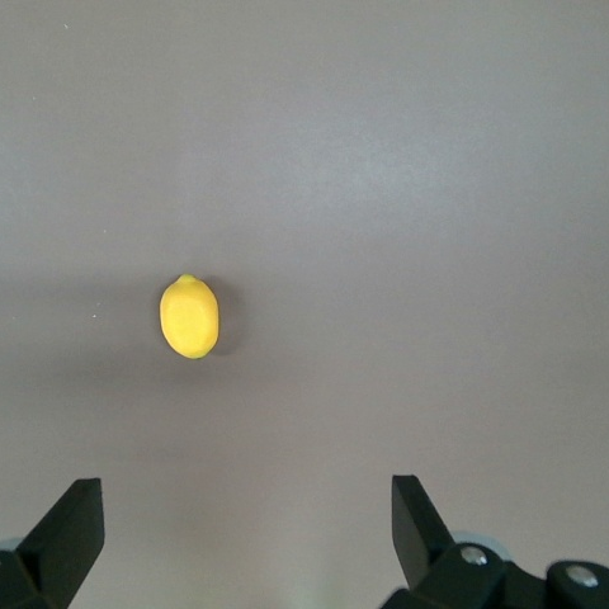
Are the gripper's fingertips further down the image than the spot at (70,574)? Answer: No.
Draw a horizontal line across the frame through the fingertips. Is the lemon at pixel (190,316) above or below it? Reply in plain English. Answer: In the frame, the lemon at pixel (190,316) is above the fingertips.
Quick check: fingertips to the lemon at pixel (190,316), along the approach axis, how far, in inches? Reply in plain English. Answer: The along-axis distance from the fingertips to the lemon at pixel (190,316) works out to 13.9 inches.
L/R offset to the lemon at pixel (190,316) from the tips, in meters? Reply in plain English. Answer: The lateral shift required before the jaws line up with the lemon at pixel (190,316) is 0.078 meters left.
